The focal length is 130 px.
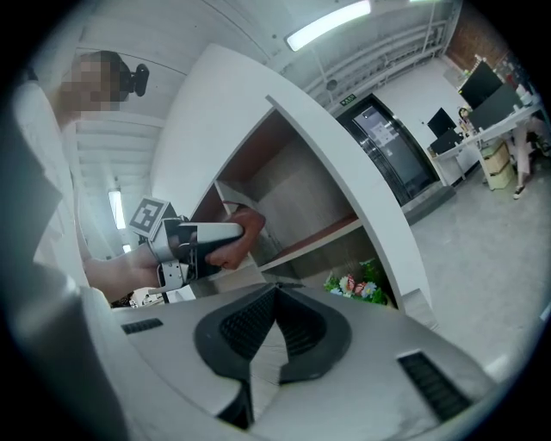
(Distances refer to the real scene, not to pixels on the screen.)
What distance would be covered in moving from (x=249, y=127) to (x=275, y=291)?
52.6 cm

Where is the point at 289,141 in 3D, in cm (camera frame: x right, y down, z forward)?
(4.2, -22.7, 35.2)

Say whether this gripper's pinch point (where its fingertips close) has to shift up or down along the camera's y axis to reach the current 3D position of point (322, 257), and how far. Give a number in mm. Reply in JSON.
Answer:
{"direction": "down", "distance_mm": 64}

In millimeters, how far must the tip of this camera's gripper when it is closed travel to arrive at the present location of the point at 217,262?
117

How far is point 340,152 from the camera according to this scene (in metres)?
0.294

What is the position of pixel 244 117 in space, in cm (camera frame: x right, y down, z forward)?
(-12.5, -39.6, 43.0)

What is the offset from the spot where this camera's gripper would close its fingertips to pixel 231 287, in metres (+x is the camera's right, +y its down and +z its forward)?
(-0.227, 0.313, 0.509)

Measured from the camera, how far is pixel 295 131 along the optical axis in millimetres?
319

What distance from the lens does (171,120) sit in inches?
34.45

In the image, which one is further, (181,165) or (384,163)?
(384,163)

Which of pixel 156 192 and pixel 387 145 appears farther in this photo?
pixel 387 145

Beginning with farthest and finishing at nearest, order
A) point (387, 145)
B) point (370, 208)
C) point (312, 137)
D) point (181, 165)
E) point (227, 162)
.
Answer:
point (387, 145)
point (181, 165)
point (227, 162)
point (370, 208)
point (312, 137)

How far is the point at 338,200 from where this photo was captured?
31.2 cm

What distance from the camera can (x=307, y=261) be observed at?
38.3 centimetres

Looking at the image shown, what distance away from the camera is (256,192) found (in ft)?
1.463

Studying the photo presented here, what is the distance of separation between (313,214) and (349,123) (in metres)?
3.303

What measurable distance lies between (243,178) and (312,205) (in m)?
0.247

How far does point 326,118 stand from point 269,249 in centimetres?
40.9

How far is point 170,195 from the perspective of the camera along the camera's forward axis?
3.149ft

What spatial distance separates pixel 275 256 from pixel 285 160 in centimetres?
28.8

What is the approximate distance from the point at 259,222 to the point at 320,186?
0.198 m

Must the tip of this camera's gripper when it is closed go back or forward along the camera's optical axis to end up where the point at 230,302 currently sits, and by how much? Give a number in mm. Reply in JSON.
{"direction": "back", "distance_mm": 37}

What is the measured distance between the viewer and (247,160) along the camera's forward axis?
0.346 meters

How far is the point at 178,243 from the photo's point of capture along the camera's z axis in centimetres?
17.1

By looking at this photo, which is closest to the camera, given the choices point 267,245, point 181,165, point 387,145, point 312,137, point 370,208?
point 312,137

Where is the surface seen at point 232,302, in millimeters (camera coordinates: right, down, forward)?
(-26, 52, 69)

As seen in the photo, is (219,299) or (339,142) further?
(339,142)
